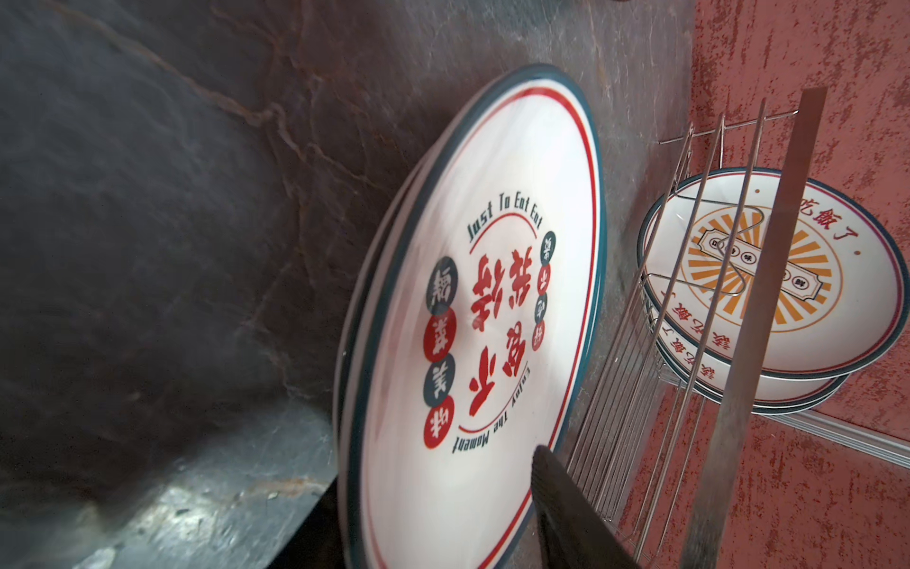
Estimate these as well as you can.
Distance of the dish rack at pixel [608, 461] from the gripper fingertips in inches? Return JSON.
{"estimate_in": 15.9}
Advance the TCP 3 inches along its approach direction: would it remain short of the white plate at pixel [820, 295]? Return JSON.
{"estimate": true}
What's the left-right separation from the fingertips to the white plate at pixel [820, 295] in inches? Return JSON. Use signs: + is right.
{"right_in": 11.8}
